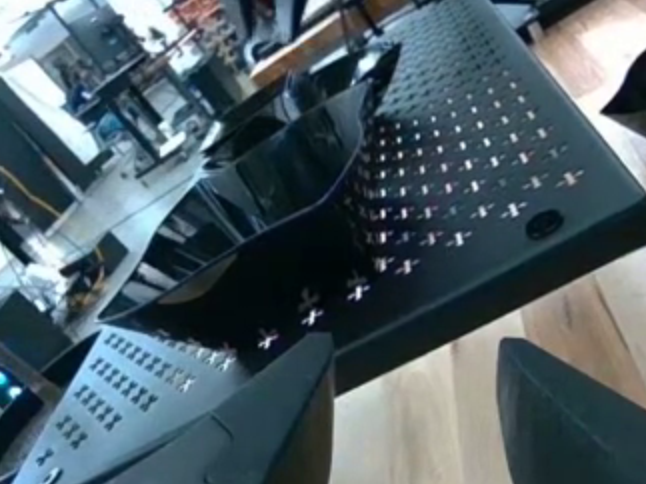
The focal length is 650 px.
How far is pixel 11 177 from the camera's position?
4959mm

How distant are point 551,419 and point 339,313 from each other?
110 mm

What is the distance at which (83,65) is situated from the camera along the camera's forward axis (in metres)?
4.927

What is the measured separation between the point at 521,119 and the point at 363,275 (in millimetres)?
75

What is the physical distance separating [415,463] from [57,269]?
509.5 centimetres

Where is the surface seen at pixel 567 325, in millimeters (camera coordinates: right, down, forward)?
(128, 43, 329)

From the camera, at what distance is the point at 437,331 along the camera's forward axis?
0.163 m

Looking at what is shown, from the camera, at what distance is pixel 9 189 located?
195.21 inches

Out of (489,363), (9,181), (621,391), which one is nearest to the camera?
(621,391)

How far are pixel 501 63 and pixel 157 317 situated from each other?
165 mm

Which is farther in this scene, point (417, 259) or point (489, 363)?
point (489, 363)

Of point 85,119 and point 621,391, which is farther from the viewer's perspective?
point 85,119

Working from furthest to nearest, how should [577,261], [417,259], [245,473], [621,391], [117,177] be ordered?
1. [117,177]
2. [621,391]
3. [417,259]
4. [577,261]
5. [245,473]

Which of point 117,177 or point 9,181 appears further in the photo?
point 117,177

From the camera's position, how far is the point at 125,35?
490.6 centimetres

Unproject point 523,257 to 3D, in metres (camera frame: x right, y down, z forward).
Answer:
(0.049, 0.004, 0.154)

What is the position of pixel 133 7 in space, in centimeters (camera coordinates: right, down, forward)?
(-137.1, -170.8, 484.1)

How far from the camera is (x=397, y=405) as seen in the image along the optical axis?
0.364 m

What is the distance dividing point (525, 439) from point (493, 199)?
0.342 ft

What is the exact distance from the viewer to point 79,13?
479.9 centimetres

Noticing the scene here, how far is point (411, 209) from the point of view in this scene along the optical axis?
0.210 metres

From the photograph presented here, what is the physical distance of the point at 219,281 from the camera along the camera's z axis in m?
0.198

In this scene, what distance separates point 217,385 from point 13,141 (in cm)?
531.1
